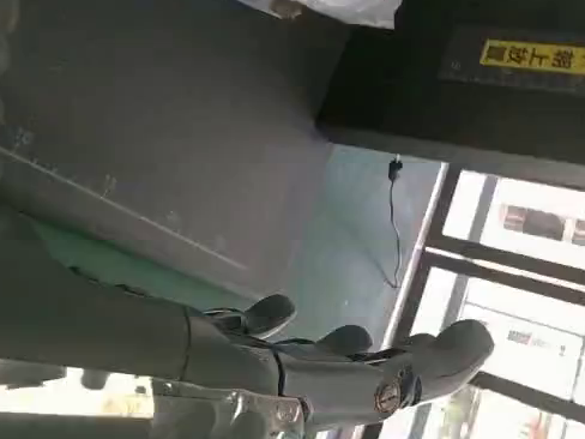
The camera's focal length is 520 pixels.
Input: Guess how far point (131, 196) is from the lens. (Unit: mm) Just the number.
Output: 290
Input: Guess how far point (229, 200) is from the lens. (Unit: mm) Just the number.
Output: 358
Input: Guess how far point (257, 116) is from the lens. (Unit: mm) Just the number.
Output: 360
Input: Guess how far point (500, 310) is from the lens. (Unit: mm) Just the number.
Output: 2866
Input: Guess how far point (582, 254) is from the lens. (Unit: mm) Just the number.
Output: 2807
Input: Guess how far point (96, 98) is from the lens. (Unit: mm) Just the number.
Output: 258
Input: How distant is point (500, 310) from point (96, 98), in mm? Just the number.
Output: 2964
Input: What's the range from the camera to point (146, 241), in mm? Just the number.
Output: 307
